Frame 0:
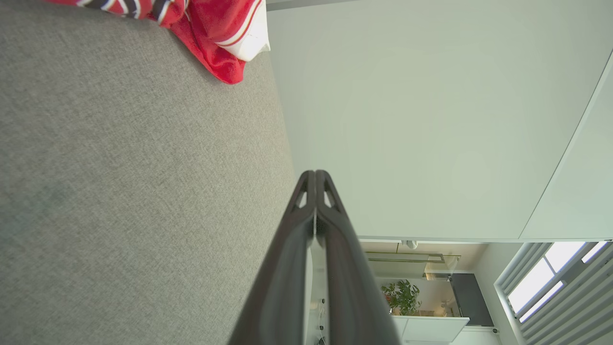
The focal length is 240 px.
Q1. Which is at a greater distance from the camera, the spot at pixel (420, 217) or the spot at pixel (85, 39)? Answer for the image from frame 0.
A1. The farther one is the spot at pixel (420, 217).

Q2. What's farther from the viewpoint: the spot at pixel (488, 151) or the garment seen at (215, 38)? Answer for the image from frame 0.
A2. The spot at pixel (488, 151), by depth.

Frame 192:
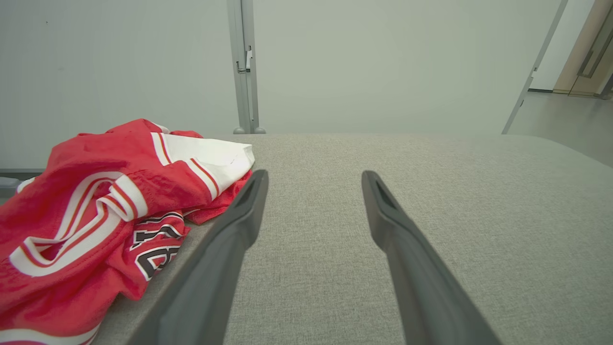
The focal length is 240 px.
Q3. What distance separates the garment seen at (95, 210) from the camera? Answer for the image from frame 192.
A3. About 0.199 m.

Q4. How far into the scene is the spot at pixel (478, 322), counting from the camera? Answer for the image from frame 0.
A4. Approximately 2.976 m.

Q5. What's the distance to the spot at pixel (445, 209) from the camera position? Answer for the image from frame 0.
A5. Its depth is about 0.901 m.

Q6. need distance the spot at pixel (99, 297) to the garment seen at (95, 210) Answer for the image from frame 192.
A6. Somewhere around 0.081 m.

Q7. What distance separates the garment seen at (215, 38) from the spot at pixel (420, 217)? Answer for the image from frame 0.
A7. About 0.987 m, straight-line.

